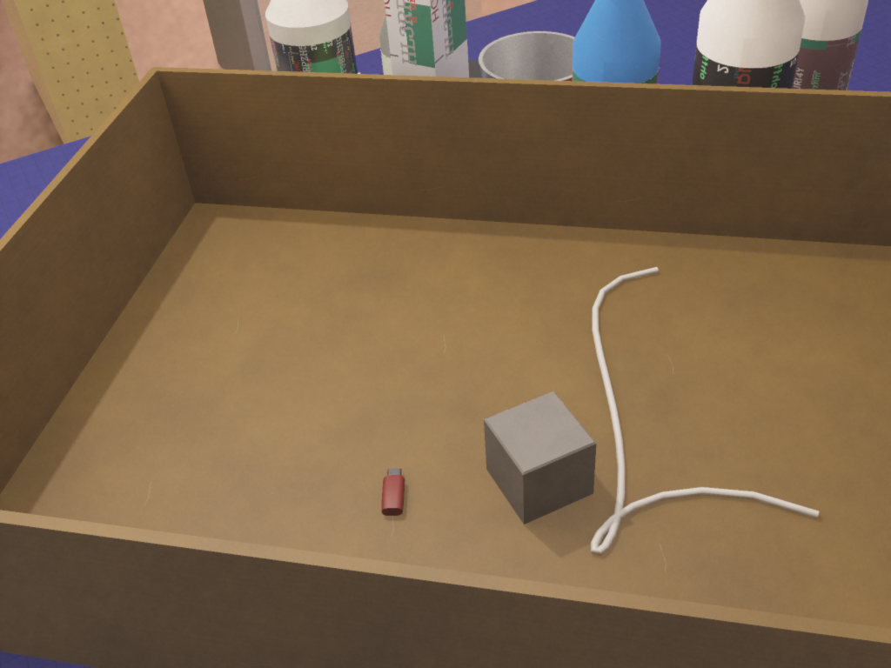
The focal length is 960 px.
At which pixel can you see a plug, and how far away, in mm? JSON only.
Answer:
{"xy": [392, 492], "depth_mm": 539}

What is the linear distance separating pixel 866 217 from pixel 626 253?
166 millimetres

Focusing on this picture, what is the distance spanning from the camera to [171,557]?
0.40 m

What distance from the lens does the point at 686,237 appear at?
706 mm

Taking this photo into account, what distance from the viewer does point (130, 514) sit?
550 mm

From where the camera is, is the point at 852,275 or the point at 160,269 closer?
the point at 852,275

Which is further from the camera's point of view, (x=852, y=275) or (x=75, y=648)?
(x=852, y=275)

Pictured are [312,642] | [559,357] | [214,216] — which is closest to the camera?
[312,642]

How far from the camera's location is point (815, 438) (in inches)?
21.96

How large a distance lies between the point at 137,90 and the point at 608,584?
47.0 cm

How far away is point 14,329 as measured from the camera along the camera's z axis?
1.863ft

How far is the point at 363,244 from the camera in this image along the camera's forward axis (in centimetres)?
72.6

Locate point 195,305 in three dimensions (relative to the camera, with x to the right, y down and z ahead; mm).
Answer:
(-179, -20, 686)

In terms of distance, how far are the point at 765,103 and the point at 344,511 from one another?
1.237ft

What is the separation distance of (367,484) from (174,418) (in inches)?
5.49

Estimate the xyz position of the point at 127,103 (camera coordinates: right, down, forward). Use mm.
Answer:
(-223, -162, 671)

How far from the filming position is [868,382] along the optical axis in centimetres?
58.8

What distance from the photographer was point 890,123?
24.48 inches
